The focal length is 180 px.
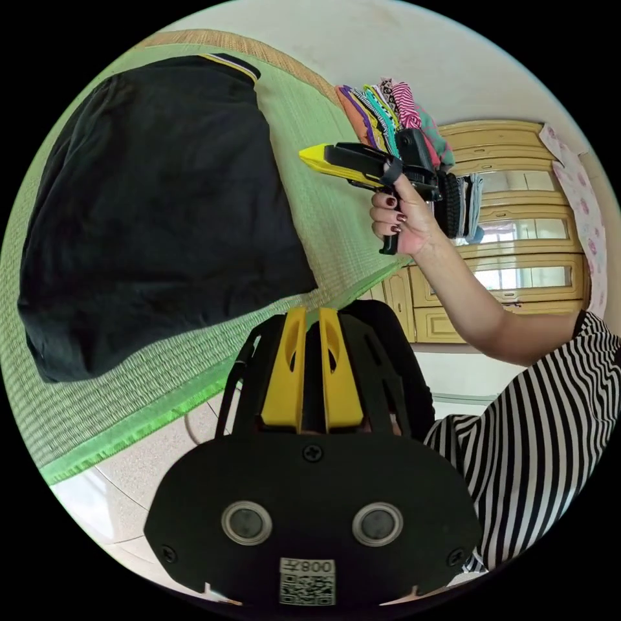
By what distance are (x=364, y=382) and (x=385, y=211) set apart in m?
0.20

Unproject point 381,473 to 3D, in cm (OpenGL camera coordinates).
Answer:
(2.0, -4.7, -4.0)

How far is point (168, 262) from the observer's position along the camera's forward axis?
0.347 feet

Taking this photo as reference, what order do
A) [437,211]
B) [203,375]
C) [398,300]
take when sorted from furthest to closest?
[398,300], [437,211], [203,375]

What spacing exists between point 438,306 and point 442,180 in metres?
0.82

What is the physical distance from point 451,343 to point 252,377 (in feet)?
5.04

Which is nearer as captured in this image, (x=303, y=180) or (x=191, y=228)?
(x=191, y=228)

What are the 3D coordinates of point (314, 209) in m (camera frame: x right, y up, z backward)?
(0.001, 0.168, -0.258)

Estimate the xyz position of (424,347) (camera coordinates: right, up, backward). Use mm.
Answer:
(868, -235, -1269)

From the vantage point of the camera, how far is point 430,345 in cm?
125.1

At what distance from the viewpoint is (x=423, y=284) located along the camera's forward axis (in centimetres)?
113.0

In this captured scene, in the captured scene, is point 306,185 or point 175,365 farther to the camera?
point 306,185

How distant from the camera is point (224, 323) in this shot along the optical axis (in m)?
0.16

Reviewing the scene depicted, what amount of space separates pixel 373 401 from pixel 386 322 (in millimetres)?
333

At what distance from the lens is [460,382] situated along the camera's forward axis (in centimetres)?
112.4

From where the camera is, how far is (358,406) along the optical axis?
0.217 feet

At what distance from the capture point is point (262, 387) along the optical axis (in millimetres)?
72

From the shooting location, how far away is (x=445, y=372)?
1.19 metres

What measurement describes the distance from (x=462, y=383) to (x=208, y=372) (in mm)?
1675

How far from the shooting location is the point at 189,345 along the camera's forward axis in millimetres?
134

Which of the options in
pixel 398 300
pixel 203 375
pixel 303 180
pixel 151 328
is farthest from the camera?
pixel 398 300

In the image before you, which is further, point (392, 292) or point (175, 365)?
point (392, 292)

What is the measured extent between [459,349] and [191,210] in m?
1.56
